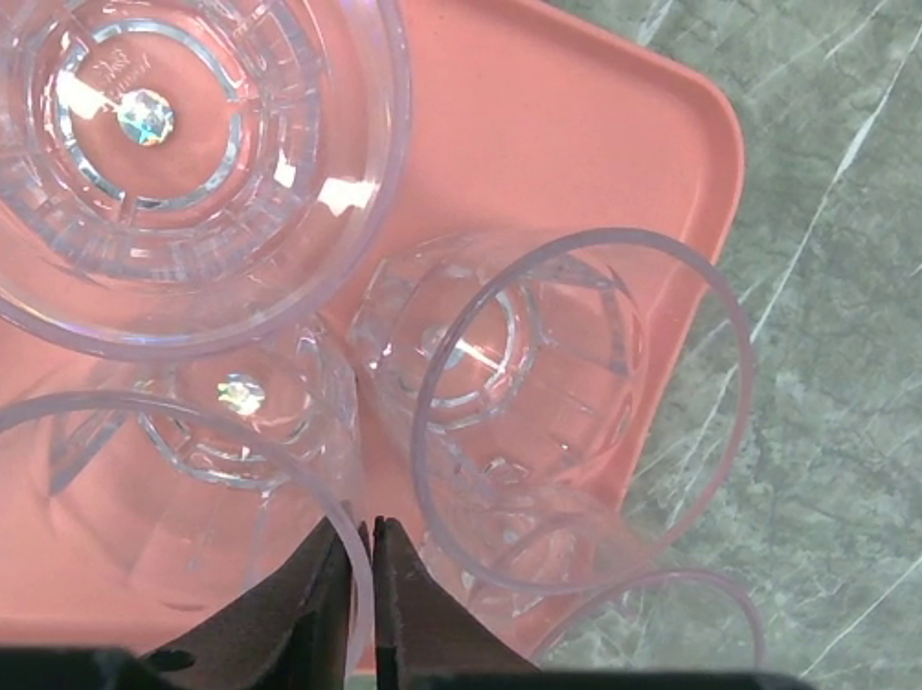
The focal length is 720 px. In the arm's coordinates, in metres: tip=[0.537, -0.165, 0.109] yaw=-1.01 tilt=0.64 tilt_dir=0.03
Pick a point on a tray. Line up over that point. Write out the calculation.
Tray: pixel (579, 129)
Spot straight below the gripper: (283, 419)
Offset right in the picture ≈ 0.096 m
Offset up in the picture ≈ 0.085 m
Picture right, in the arm's axes = (cos(yaw), sin(yaw)) = (cos(-1.01), sin(-1.01)) = (0.532, -0.847)
Picture up, in the arm's axes = (-sin(yaw), cos(yaw)) = (0.847, 0.532)
Move = offset right * picture right + offset up * picture up = 0.096 * (0.532, -0.847) + 0.085 * (0.847, 0.532) = (0.123, -0.036) m
Target = tip + move = (0.537, -0.165) + (0.123, -0.036) = (0.660, -0.201) m
Distance to move = sqrt(0.123^2 + (-0.036)^2) = 0.128 m
Lined up already (within 0.02 m)? 0.128 >= 0.02, so no
